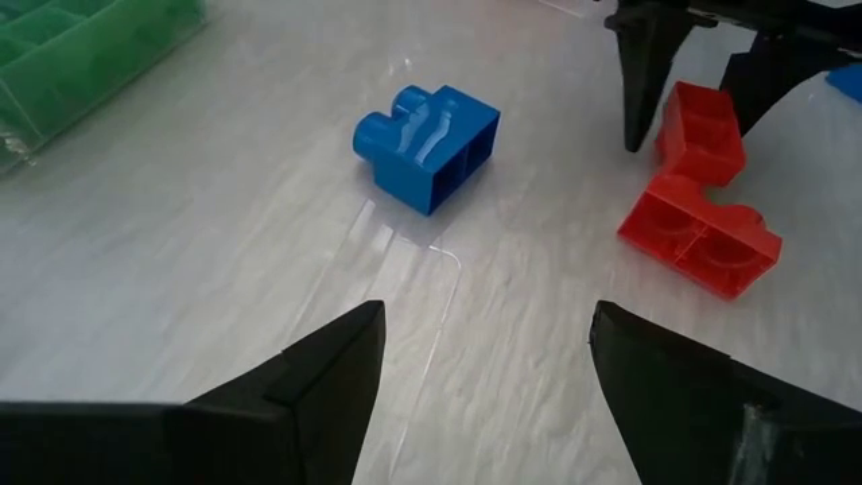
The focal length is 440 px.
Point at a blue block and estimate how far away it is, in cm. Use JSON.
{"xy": [426, 146], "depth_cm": 21.0}
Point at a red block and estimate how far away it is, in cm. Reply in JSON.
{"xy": [707, 237], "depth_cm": 20.8}
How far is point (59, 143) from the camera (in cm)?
23.4
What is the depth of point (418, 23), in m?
0.34
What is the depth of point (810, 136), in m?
0.29
